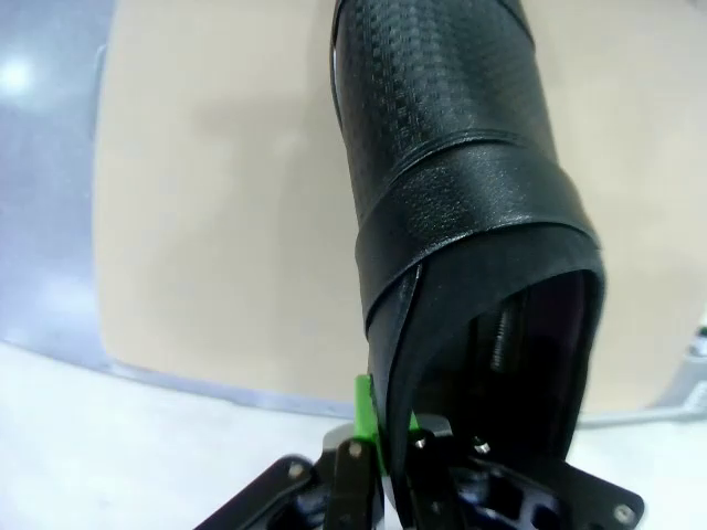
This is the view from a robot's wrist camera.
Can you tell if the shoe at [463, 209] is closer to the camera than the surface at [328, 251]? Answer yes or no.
yes
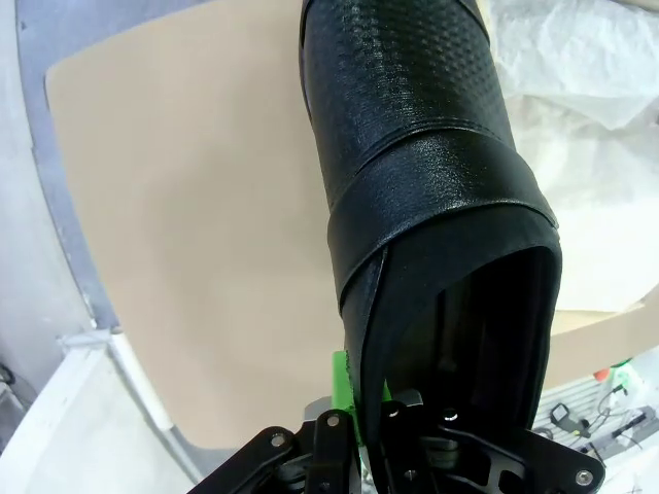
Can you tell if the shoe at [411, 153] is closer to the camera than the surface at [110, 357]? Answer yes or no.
yes
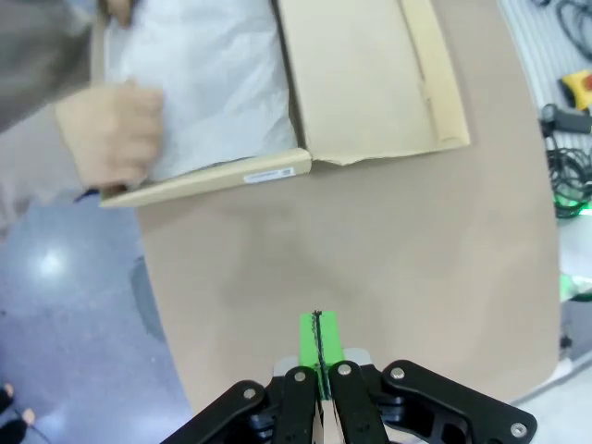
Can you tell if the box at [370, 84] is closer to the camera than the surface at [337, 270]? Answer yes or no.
yes
